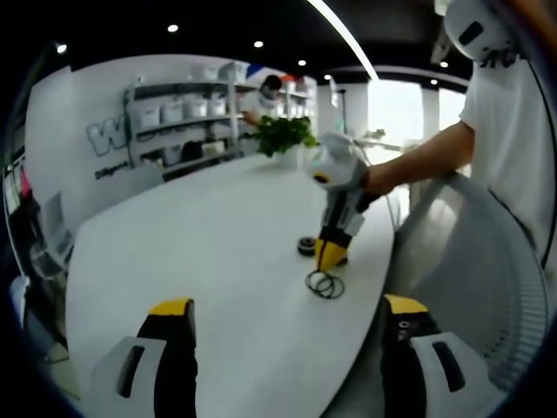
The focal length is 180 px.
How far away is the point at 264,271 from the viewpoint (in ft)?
1.012

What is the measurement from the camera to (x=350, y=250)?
1.128 feet

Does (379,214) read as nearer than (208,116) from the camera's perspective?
Yes

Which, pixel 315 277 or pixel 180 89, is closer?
pixel 315 277

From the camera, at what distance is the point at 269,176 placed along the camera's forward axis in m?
0.870

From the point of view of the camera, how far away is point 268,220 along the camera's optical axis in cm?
47.3

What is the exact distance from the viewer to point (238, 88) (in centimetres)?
236.0

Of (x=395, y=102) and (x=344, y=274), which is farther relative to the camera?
(x=395, y=102)

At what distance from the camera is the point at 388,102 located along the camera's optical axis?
3769 millimetres

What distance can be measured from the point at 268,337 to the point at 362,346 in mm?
120

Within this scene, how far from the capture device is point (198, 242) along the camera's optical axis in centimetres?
39.5

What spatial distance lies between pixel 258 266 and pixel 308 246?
0.098 meters

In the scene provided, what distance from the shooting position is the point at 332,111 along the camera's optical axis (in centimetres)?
458.0

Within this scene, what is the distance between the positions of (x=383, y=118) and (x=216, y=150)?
14.216 feet

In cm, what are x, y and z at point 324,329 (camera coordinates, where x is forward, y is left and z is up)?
(20.1, -5.1, -14.8)

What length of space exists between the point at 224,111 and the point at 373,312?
278.9 cm

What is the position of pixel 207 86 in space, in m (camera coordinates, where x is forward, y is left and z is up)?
(1.989, 1.071, 1.781)

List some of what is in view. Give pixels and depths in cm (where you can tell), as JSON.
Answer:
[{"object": "potted plant", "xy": [283, 135], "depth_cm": 89.5}, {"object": "rings", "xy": [324, 285]}]
